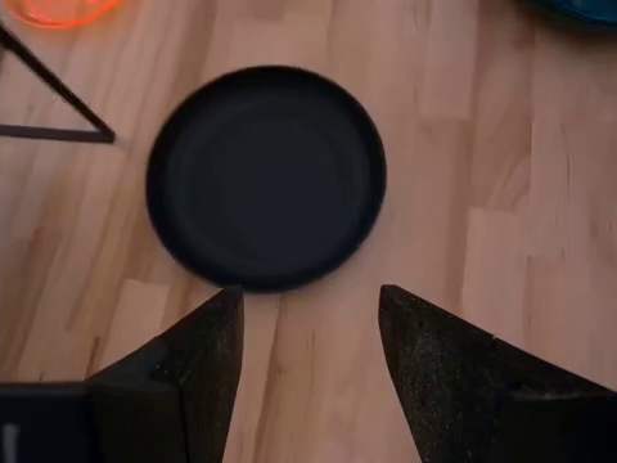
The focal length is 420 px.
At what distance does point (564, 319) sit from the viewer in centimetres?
32.5

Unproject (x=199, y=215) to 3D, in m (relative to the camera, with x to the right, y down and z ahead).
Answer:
(-0.092, -0.014, 0.347)

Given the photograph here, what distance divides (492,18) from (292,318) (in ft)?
1.085

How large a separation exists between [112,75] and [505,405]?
0.440 meters

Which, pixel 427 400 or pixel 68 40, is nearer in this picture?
pixel 427 400

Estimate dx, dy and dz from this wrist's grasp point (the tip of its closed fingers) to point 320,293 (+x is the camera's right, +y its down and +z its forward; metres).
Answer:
(0.007, 0.030, 0.225)

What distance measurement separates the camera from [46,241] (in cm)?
35.3

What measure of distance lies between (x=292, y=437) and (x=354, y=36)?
0.354 m

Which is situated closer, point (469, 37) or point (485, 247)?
point (485, 247)

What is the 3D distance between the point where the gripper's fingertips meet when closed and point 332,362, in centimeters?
22.6

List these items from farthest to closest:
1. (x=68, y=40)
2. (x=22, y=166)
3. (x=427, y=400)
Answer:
(x=68, y=40), (x=22, y=166), (x=427, y=400)

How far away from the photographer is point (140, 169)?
0.368 meters

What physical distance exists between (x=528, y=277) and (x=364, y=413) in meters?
0.165

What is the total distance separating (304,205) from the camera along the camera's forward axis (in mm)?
347

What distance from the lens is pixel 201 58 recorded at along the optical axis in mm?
397

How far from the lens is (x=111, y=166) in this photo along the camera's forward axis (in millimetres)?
370

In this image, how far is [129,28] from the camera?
0.410 meters

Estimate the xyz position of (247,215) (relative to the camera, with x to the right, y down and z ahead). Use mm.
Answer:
(-51, -13, 346)

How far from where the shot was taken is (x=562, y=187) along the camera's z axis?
353 mm

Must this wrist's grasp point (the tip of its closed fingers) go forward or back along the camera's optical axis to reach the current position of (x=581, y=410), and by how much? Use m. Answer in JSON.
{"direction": "back", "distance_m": 0.062}

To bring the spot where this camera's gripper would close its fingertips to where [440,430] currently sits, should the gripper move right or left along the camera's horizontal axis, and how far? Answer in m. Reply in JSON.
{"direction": "right", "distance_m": 0.022}

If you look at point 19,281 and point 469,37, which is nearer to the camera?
point 19,281

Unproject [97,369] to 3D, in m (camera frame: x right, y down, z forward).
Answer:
(-0.171, 0.112, 0.322)

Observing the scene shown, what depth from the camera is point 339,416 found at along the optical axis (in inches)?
12.20

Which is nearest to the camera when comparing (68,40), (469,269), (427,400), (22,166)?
(427,400)

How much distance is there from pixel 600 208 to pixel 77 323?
437 millimetres

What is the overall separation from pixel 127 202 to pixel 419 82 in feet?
0.927
